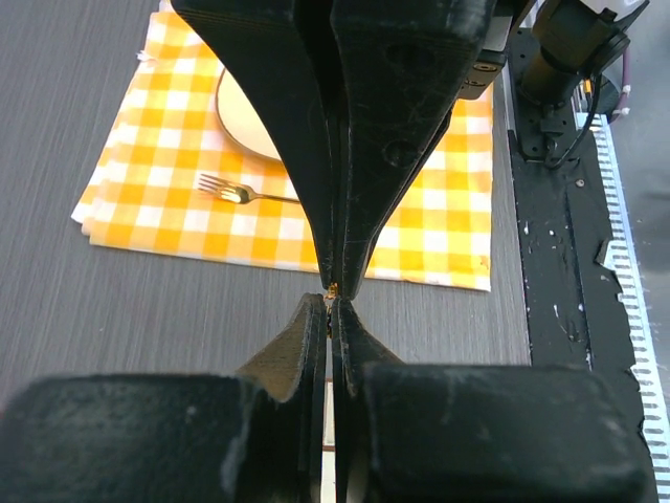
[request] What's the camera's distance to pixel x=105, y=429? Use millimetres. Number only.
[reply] 31
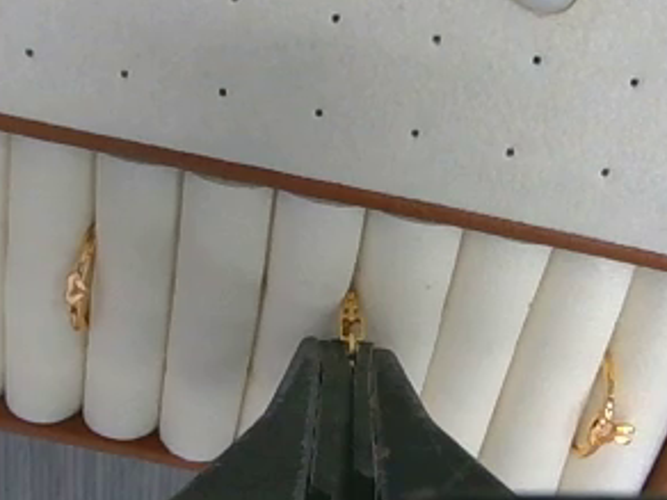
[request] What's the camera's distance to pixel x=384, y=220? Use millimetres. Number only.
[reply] 142
